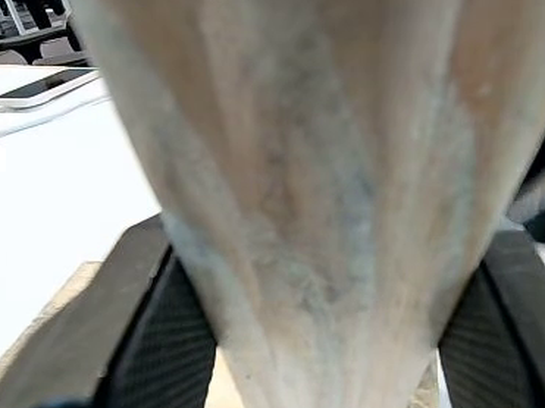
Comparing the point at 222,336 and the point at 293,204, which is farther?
the point at 222,336

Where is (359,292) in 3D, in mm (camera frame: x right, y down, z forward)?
(13, 13, 64)

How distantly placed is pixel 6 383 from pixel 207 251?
27mm

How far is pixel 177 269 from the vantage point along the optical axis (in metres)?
0.069

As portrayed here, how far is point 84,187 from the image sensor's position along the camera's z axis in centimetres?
40.8

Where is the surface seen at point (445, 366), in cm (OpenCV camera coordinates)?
(3.1, 2.9, 7.8)

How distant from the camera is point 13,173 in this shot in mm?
442

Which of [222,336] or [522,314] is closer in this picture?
[522,314]

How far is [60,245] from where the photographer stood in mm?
343

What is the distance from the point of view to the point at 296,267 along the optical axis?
2.41 inches

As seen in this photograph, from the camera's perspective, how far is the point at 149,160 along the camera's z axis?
5.6 cm

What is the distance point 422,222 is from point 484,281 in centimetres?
1.5

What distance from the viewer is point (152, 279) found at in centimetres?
6.6

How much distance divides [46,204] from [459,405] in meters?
0.387

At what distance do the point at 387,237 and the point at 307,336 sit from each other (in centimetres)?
2.6

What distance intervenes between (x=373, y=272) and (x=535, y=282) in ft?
0.075

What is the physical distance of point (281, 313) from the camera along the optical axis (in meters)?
0.069

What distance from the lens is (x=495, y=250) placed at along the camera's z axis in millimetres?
65

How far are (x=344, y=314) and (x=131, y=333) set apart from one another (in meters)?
0.030

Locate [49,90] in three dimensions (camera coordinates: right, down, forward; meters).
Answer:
(-0.292, -0.152, 0.615)
